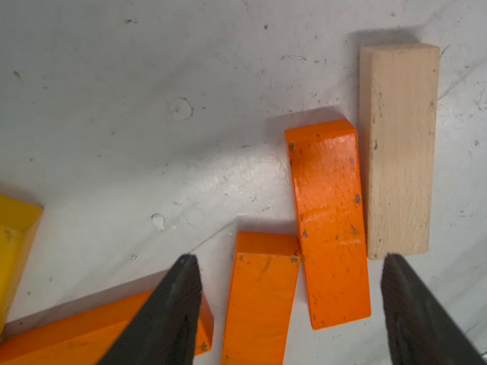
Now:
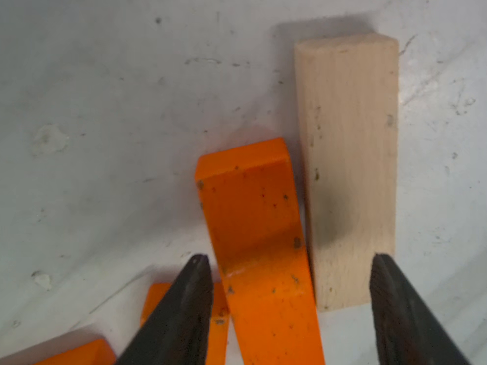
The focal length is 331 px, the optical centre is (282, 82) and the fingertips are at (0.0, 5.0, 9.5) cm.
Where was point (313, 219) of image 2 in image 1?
[371, 180]
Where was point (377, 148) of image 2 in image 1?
[421, 128]
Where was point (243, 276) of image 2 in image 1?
[315, 223]
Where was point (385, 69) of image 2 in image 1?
[430, 68]
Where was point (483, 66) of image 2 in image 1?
out of view
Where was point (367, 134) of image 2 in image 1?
[414, 116]
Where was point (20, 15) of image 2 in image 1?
[174, 19]
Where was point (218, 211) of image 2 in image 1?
[301, 170]
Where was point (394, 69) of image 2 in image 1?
[436, 68]
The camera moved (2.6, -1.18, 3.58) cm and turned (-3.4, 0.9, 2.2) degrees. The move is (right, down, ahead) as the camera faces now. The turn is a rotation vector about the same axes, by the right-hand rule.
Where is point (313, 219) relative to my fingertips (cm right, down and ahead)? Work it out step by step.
In image 1: (371, 180)
Lens distortion: small
Without the rotation = (371, 180) rotated by (3.4, -0.9, -2.2) degrees = (367, 155)
Parallax in y = 155 - 219 = -64 px
Pixels from centre = 155 - 82 = 73 px
Depth = (focal length × move down - pixels from centre × move ahead) / parallax = (331 × (-1.18) - 73 × 3.58) / (-64) = (-390.58 - 261.34) / (-64) = -651.92 / (-64) = 10.2 cm
Right of the camera ≈ 1.0 cm
Down from the camera ≈ 4.0 cm
Offset = (right, down, depth) - fingertips = (1.0, 4.0, 10.2) - (0.0, 5.0, 9.5) = (1.0, -1.0, 0.7) cm
If I closed now, would that point be between the fingertips? maybe
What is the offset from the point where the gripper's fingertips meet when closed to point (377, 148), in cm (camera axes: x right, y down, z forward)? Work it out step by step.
In image 1: (421, 128)
Lens distortion: small
Without the rotation = (421, 128) rotated by (3.4, -0.9, -2.2) degrees = (415, 103)
Parallax in y = 103 - 148 = -45 px
Pixels from centre = 103 - 82 = 21 px
Depth = (focal length × move down - pixels from centre × move ahead) / parallax = (331 × (-1.18) - 21 × 3.58) / (-45) = (-390.58 - 75.18) / (-45) = -465.76 / (-45) = 10.4 cm
Right of the camera ≈ 3.0 cm
Down from the camera ≈ 1.9 cm
Offset = (right, down, depth) - fingertips = (3.0, 1.9, 10.4) - (0.0, 5.0, 9.5) = (3.0, -3.1, 0.9) cm
If I closed now, would that point be between the fingertips? no
